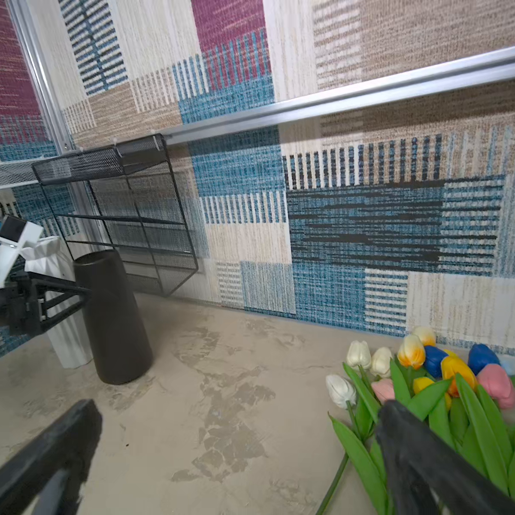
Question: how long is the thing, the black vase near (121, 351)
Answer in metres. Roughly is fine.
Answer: 0.22

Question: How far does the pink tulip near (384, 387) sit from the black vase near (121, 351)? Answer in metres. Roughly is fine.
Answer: 0.41

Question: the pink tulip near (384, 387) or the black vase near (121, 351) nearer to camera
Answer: pink tulip

